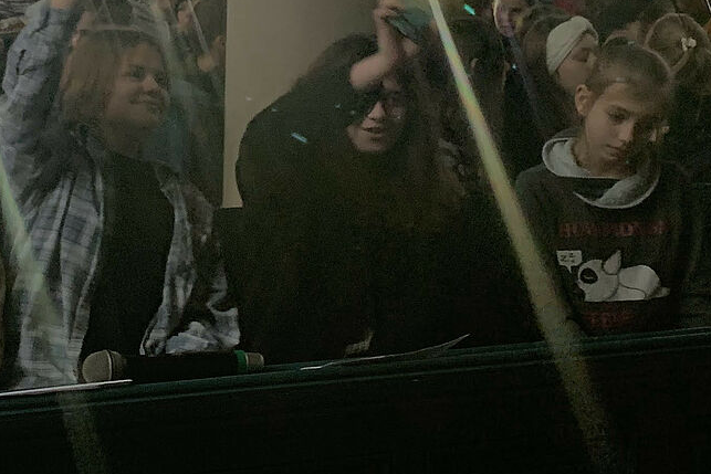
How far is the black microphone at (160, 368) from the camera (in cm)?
277.7
